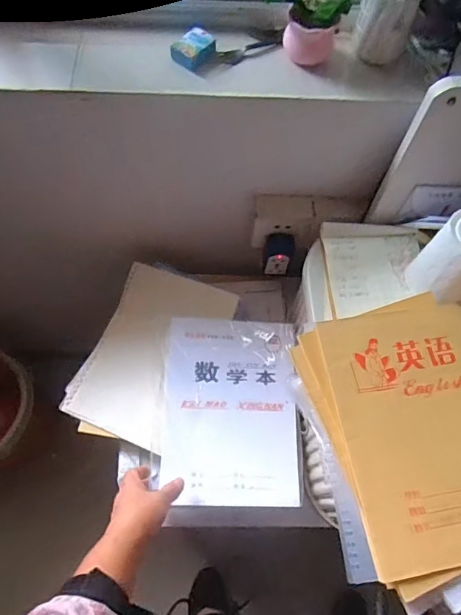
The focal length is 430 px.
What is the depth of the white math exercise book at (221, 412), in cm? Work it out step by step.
Edges: (230, 319), (230, 506)
True span ~ 26.4 cm
Span in the image = 506 - 319 = 187 px
Depth = focal length * true span / span in the image = 430 * 26.4 / 187 = 60.7 cm
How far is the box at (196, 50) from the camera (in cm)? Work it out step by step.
Edges: (176, 63), (212, 34)
True span ~ 5.1 cm
Span in the image = sqrt((212 - 176)**2 + (63 - 34)**2) = 46 px
Depth = focal length * true span / span in the image = 430 * 5.1 / 46 = 47.7 cm
